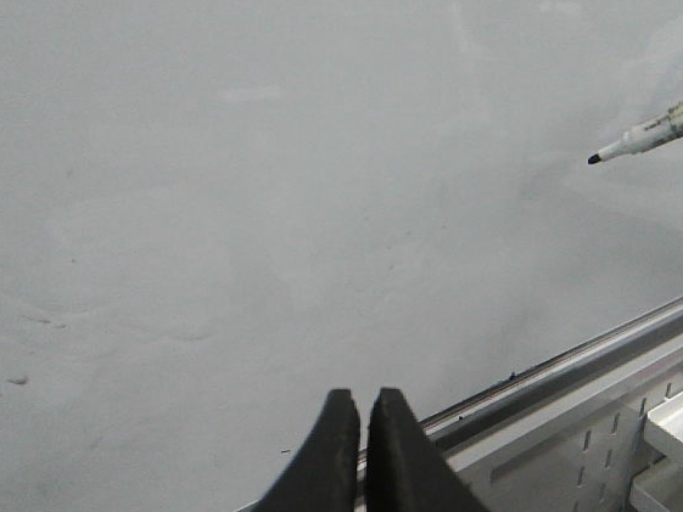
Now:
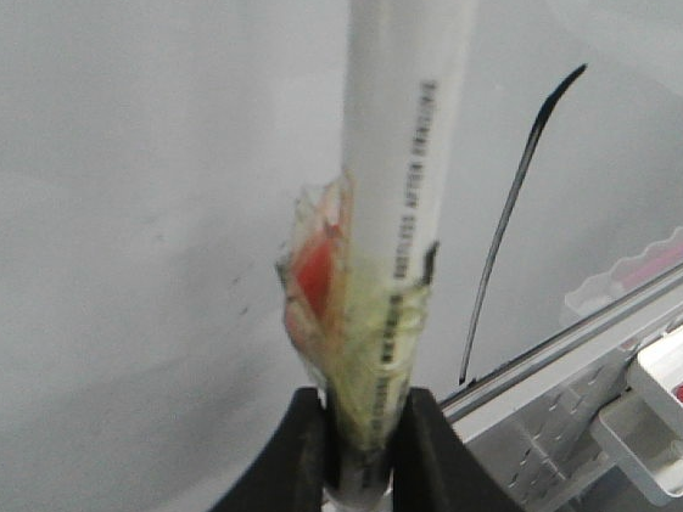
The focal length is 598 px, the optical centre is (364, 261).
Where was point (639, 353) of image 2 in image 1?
[648, 412]
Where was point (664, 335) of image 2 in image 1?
[665, 399]
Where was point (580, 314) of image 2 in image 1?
[578, 342]
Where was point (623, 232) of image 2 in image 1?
[589, 277]
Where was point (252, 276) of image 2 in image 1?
[394, 255]
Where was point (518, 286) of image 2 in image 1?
[528, 302]
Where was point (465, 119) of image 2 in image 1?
[480, 188]
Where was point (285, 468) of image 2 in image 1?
on the gripper
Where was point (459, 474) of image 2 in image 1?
on the gripper
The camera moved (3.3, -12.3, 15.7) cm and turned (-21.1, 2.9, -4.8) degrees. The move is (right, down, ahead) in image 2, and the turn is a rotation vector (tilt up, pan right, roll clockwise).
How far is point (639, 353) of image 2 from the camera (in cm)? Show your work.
In image 1: (648, 412)
Lens distortion: small
Corrected for the turn = (648, 412) rotated by (21.1, -2.9, 4.8) degrees = (600, 209)
Disparity in y = 209 - 353 = -144 px
Pixels from centre = 209 - 261 = -52 px
Depth = (focal length * move down - pixels from centre * move ahead) / disparity = (598 * (-12.3) - (-52) * 15.7) / (-144) = (-7355.4 - (-816.4)) / (-144) = -6539 / (-144) = 45.4 cm
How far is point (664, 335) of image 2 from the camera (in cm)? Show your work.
In image 1: (665, 399)
Lens distortion: small
Corrected for the turn = (665, 399) rotated by (21.1, -2.9, 4.8) degrees = (619, 198)
Disparity in y = 198 - 335 = -137 px
Pixels from centre = 198 - 261 = -63 px
Depth = (focal length * move down - pixels from centre * move ahead) / disparity = (598 * (-12.3) - (-63) * 15.7) / (-137) = (-7355.4 - (-989.1)) / (-137) = -6366.3 / (-137) = 46.5 cm
